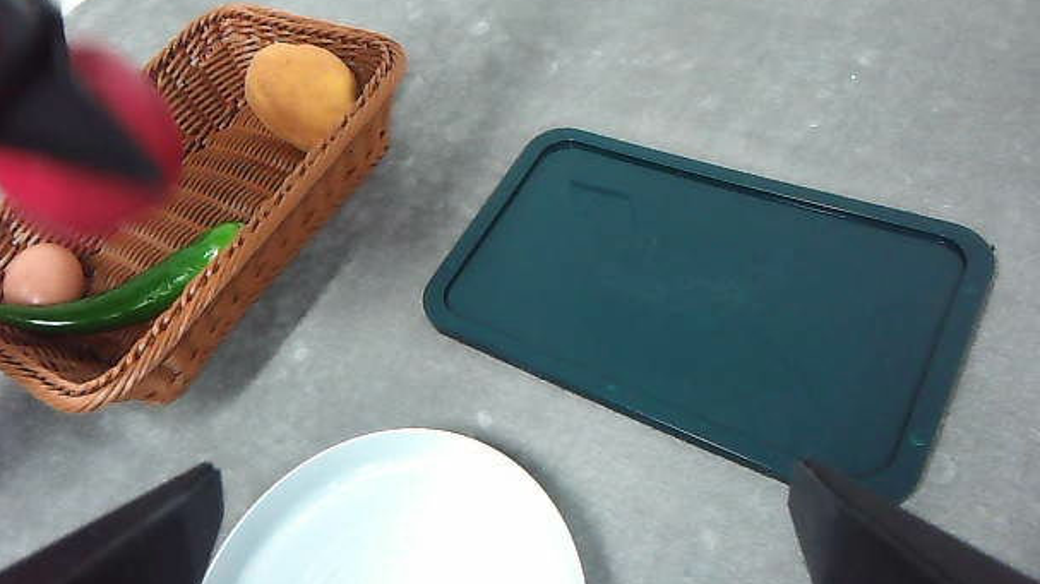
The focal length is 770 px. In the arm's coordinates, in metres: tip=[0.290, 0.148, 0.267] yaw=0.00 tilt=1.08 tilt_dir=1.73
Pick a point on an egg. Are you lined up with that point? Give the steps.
Egg: pixel (43, 273)
Spot straight below the gripper: below the picture
Offset right in the picture ≈ -0.335 m
Offset up in the picture ≈ 0.254 m
Picture right, in the arm's axes = (cos(yaw), sin(yaw)) = (cos(0.00), sin(0.00)) = (1.000, 0.000)
Picture up, in the arm's axes = (-sin(yaw), cos(yaw)) = (0.000, 1.000)
Move = offset right × picture right + offset up × picture up = -0.335 × (1.000, 0.000) + 0.254 × (0.000, 1.000) = (-0.335, 0.254) m
Goal = tip + move = (0.290, 0.148) + (-0.335, 0.254) = (-0.045, 0.402) m
Distance to move = √((-0.335)² + 0.254²) = 0.420 m
Lined up (within 0.02 m)? 0.420 ≥ 0.02, so no
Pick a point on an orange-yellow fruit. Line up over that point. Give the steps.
Orange-yellow fruit: pixel (300, 91)
Spot straight below the gripper: below the picture
Offset right in the picture ≈ -0.173 m
Offset up in the picture ≈ 0.351 m
Picture right, in the arm's axes = (cos(yaw), sin(yaw)) = (cos(0.00), sin(0.00)) = (1.000, 0.000)
Picture up, in the arm's axes = (-sin(yaw), cos(yaw)) = (0.000, 1.000)
Move = offset right × picture right + offset up × picture up = -0.173 × (1.000, 0.000) + 0.351 × (0.000, 1.000) = (-0.173, 0.351) m
Goal = tip + move = (0.290, 0.148) + (-0.173, 0.351) = (0.117, 0.499) m
Distance to move = √((-0.173)² + 0.351²) = 0.391 m
Lined up before the move (within 0.02 m)? 0.391 ≥ 0.02, so no
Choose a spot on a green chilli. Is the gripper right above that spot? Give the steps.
Green chilli: pixel (115, 297)
Spot straight below the gripper: below the picture
Offset right in the picture ≈ -0.287 m
Offset up in the picture ≈ 0.236 m
Picture right, in the arm's axes = (cos(yaw), sin(yaw)) = (cos(0.00), sin(0.00)) = (1.000, 0.000)
Picture up, in the arm's axes = (-sin(yaw), cos(yaw)) = (0.000, 1.000)
Move = offset right × picture right + offset up × picture up = -0.287 × (1.000, 0.000) + 0.236 × (0.000, 1.000) = (-0.287, 0.236) m
Goal = tip + move = (0.290, 0.148) + (-0.287, 0.236) = (0.003, 0.384) m
Distance to move = √((-0.287)² + 0.236²) = 0.372 m
Lined up (within 0.02 m)? 0.372 ≥ 0.02, so no
